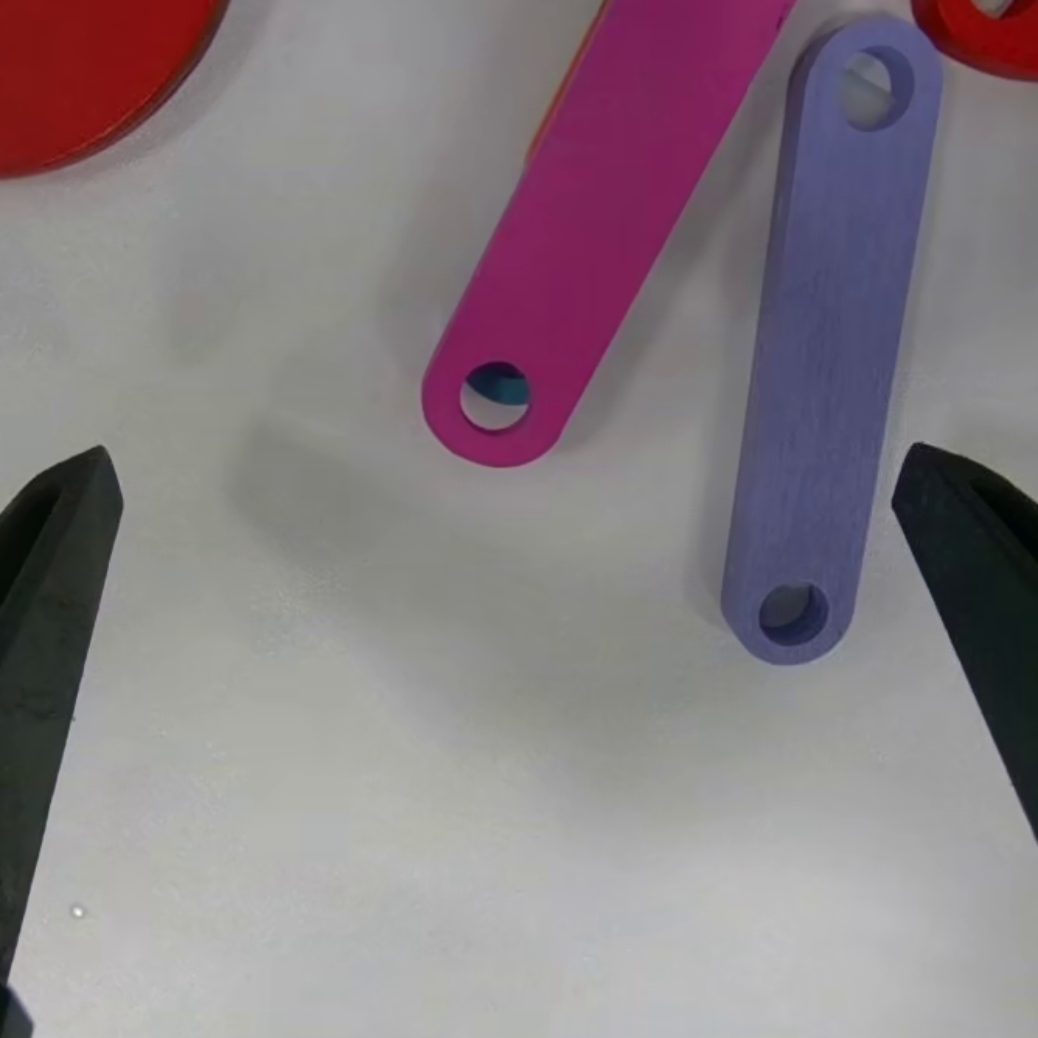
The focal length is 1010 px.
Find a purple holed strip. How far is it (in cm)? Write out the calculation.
Position in the image: (829, 342)
Endpoints: (756, 329), (899, 348)
Span in pixels = sqrt((899 - 756)^2 + (348 - 329)^2) = 144 px
Real span ≈ 2.0 cm
Depth = focal length * real span / span in pixels = 1010 * 2.0 / 144 = 14.0 cm
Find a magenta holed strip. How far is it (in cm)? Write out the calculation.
Position in the image: (605, 201)
Endpoints: (527, 155), (671, 231)
Span in pixels = sqrt((671 - 527)^2 + (231 - 155)^2) = 163 px
Real span ≈ 2.1 cm
Depth = focal length * real span / span in pixels = 1010 * 2.1 / 163 = 13.0 cm
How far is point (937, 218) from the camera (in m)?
0.14
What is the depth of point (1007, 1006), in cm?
17.7
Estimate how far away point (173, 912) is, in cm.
16.5
